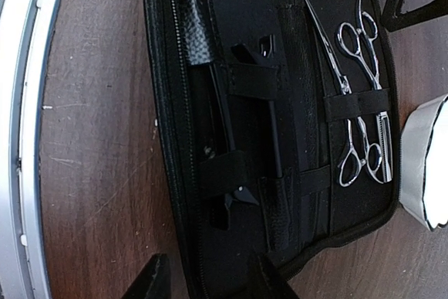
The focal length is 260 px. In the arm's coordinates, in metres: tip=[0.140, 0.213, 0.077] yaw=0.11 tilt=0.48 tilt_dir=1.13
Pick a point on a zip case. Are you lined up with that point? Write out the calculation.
Zip case: at (279, 126)
Going straight down, the gripper lands at: (188, 227)
Gap right in the image ≈ 0.060 m
Gap up in the image ≈ 0.053 m
Image right, in the arm's axes = (cos(yaw), sin(yaw)) = (cos(0.11), sin(0.11)) = (0.994, 0.110)
Image up, in the arm's axes = (-sin(yaw), cos(yaw)) = (-0.110, 0.994)
Move = gap right × image right + gap up × image up = 0.060 × (0.994, 0.110) + 0.053 × (-0.110, 0.994) = (0.054, 0.059) m
Goal = tip + move = (0.140, 0.213) + (0.054, 0.059) = (0.194, 0.272) m
Distance to move = √(0.054² + 0.059²) = 0.080 m
Lined up (within 0.02 m)? 0.080 ≥ 0.02, so no
